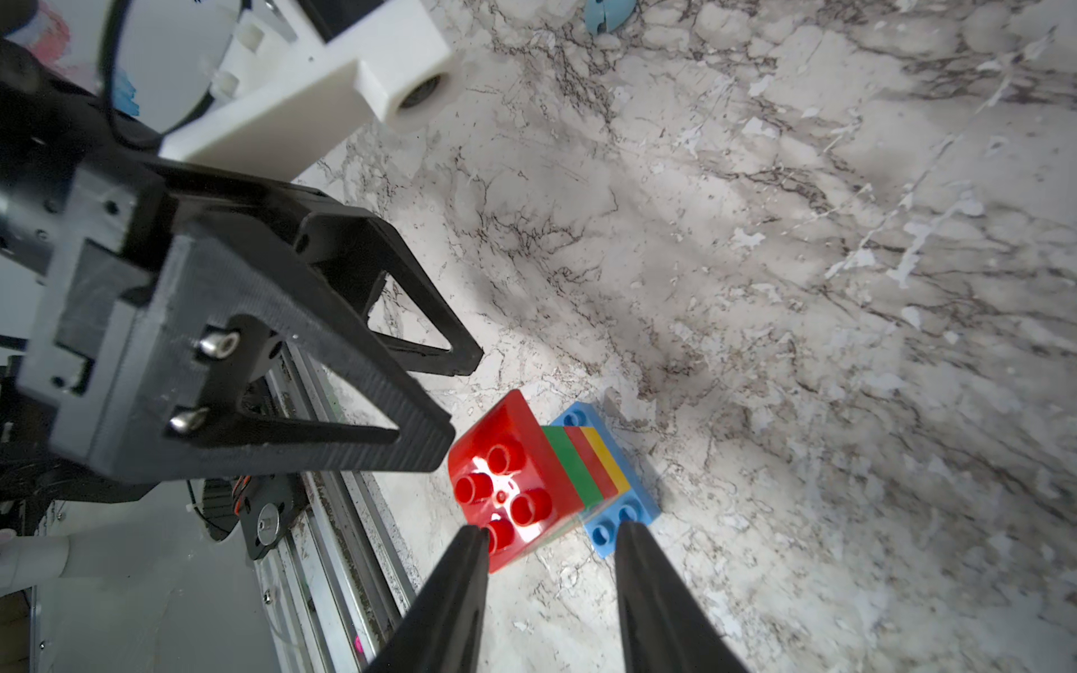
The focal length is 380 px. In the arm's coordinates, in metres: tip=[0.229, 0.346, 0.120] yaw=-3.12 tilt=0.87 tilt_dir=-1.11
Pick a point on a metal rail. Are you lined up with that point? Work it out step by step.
Metal rail: at (326, 525)
Going straight down, the gripper lands at: (635, 508)
Error right in the image ≈ -0.249 m
Error up in the image ≈ -0.027 m
Image right, in the arm's axes = (cos(yaw), sin(yaw)) = (cos(-3.12), sin(-3.12)) = (-1.000, -0.022)
Image up, in the arm's axes = (-sin(yaw), cos(yaw)) = (0.022, -1.000)
Move = error right × image right + error up × image up = -0.249 × (-1.000, -0.022) + (-0.027) × (0.022, -1.000) = (0.248, 0.032) m
Target = tip + move = (0.229, 0.346) + (0.248, 0.032) = (0.477, 0.378) m
Distance to move = √(0.248² + 0.032²) = 0.250 m
Lined up (within 0.02 m)? 0.250 ≥ 0.02, so no
